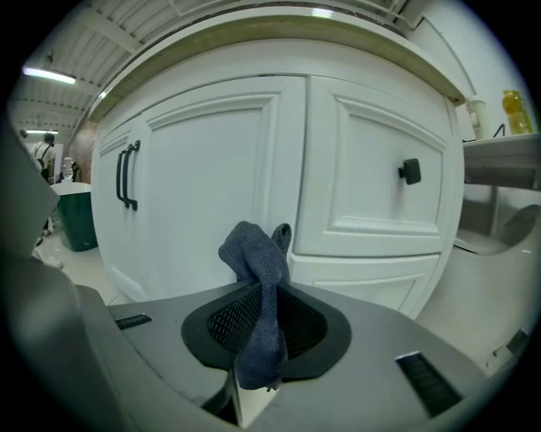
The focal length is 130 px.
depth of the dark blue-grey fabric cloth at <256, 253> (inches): 4.1
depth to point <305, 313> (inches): 2.6
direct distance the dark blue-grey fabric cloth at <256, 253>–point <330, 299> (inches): 2.6
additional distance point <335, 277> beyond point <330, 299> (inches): 3.3
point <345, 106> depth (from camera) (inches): 4.4
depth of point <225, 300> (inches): 2.6
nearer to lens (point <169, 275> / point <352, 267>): point <352, 267>
